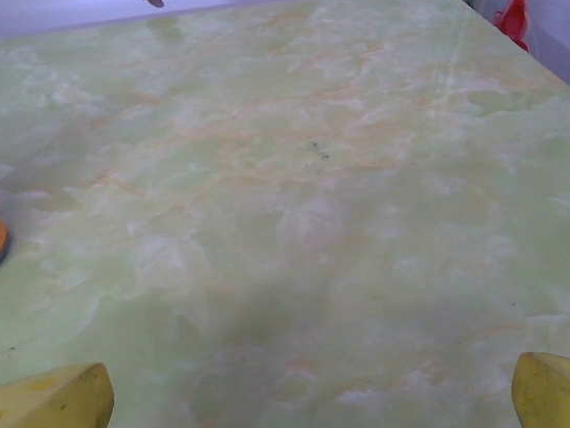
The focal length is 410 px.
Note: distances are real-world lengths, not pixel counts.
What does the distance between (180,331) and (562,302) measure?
0.163 metres

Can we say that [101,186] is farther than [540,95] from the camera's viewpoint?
No

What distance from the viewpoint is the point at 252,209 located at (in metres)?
0.213

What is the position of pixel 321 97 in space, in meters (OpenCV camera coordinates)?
(0.025, -0.080, 0.279)

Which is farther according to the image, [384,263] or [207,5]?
[207,5]

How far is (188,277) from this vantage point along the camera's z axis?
0.616 feet

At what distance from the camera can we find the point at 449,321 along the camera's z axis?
0.539 feet

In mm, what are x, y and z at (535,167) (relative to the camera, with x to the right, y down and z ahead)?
(141, -26, 221)

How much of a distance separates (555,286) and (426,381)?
7.7cm

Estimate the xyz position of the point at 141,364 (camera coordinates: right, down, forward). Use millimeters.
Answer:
(-57, 60, 162)

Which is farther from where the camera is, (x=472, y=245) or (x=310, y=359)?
(x=472, y=245)

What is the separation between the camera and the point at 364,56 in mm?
313

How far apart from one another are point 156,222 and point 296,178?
7.8cm

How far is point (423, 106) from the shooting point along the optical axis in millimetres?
265

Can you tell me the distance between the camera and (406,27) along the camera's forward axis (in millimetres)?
342

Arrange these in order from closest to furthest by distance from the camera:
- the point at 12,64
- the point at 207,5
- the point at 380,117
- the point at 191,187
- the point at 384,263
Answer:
the point at 384,263 → the point at 191,187 → the point at 380,117 → the point at 12,64 → the point at 207,5

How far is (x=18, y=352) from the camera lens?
16.9 cm

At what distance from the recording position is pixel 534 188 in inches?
8.30

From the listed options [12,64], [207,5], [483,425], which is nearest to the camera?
[483,425]

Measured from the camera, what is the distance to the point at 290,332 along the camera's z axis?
166 millimetres

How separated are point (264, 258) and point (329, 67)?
0.586 feet

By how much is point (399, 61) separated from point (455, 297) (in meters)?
0.203

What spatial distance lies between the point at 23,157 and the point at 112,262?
4.45 inches
